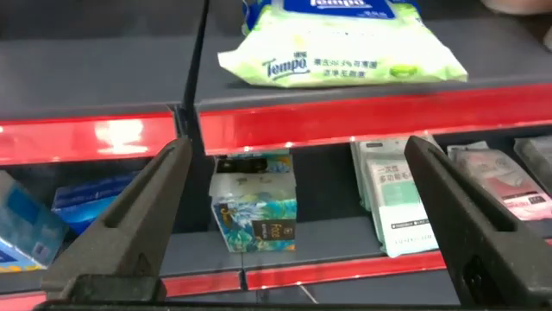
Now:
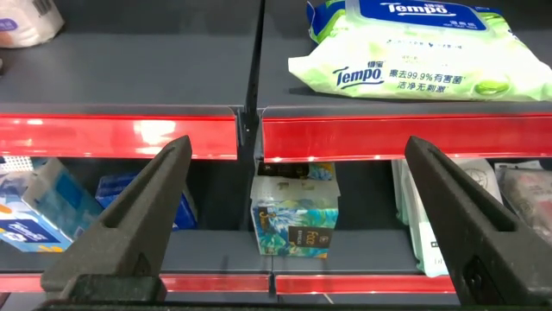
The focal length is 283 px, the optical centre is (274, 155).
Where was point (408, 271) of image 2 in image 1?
[372, 254]
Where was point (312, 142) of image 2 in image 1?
[249, 132]
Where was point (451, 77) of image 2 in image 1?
[368, 62]
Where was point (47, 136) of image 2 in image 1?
out of view
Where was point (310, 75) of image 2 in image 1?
[241, 69]
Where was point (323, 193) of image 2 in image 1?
[280, 184]
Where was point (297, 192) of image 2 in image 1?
[256, 186]
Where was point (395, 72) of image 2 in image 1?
[319, 61]
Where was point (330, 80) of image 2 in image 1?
[261, 72]
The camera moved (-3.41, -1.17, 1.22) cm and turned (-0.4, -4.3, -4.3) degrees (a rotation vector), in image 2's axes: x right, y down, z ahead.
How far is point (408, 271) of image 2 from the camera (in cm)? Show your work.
Same point in image 1: (372, 254)
Lens distortion: small
With the camera's turn undone = (372, 254) rotated by (0.4, 4.3, 4.3) degrees = (388, 263)
Shift in x = 388 − 408 = -20 px
Pixels from centre = 388 − 274 = 114 px
Depth = (focal length × move right − pixels from centre × move ahead) ÷ shift = (283 × (-3.41) − 114 × 1.22) ÷ (-20) = (-965.03 − 139.08) ÷ (-20) = -1104.11 ÷ (-20) = 55.2 cm
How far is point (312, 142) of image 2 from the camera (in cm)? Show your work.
Same point in image 1: (249, 132)
Lens distortion: small
With the camera's turn undone = (249, 132) rotated by (0.4, 4.3, 4.3) degrees = (272, 129)
Shift in x = 272 − 312 = -40 px
Pixels from centre = 272 − 274 = -2 px
Depth = (focal length × move right − pixels from centre × move ahead) ÷ shift = (283 × (-3.41) − (-2) × 1.22) ÷ (-40) = (-965.03 − (-2.44)) ÷ (-40) = -962.59 ÷ (-40) = 24.1 cm
